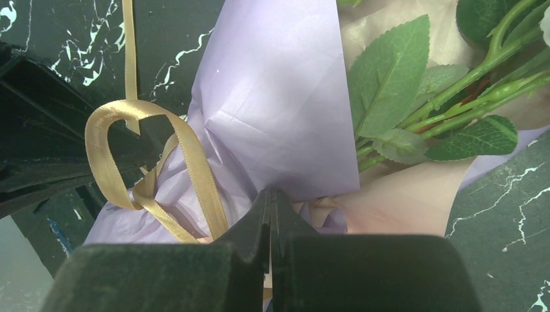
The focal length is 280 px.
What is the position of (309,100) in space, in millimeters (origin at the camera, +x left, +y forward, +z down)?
(-13, 113, -23)

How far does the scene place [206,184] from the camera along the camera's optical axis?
0.13 metres

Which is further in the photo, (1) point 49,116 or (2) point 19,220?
(2) point 19,220

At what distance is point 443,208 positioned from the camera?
0.472ft

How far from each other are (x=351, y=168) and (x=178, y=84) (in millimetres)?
151

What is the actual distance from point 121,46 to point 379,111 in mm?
211

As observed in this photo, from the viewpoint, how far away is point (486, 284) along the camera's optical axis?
159 millimetres

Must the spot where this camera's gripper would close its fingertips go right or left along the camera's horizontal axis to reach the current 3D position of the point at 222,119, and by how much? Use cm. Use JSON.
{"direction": "left", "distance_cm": 2.1}

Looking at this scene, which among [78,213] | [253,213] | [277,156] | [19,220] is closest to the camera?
[253,213]

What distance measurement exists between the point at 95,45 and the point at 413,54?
0.25 meters

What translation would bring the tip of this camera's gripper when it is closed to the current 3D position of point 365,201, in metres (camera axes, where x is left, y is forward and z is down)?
(-0.050, 0.002, 0.004)

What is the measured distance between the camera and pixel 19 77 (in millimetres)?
136

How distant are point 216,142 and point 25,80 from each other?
0.10 metres

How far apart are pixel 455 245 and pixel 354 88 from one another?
0.11m

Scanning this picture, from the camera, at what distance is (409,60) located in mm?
118

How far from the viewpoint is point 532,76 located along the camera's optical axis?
0.392 feet

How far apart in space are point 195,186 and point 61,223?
280 mm

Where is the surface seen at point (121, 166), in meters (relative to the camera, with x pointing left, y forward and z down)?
(0.090, 0.163, 0.004)

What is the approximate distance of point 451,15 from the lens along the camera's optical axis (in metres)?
0.14

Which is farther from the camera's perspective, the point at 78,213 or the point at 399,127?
the point at 78,213

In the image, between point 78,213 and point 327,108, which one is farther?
point 78,213

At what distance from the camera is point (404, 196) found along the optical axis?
146 millimetres

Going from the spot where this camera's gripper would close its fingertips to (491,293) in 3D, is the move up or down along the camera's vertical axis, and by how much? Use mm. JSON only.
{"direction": "down", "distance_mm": 58}

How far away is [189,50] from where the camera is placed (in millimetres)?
203

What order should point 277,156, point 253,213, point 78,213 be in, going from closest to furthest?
point 253,213 < point 277,156 < point 78,213

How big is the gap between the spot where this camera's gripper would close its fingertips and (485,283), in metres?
0.13

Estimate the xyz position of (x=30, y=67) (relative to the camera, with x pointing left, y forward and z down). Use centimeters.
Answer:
(12.2, 13.9, -4.6)
